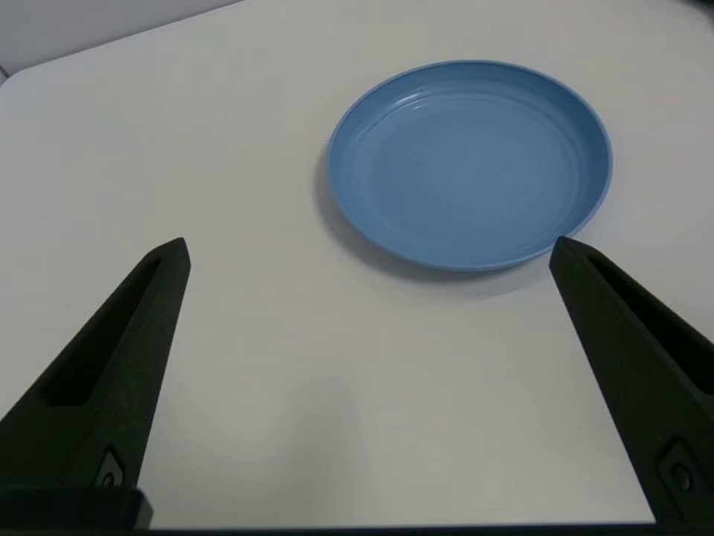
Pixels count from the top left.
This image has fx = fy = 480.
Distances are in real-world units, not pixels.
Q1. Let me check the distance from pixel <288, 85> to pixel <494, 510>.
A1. 38.9 cm

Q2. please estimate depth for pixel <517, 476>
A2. 25.6 cm

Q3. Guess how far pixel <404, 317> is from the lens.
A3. 31.4 cm

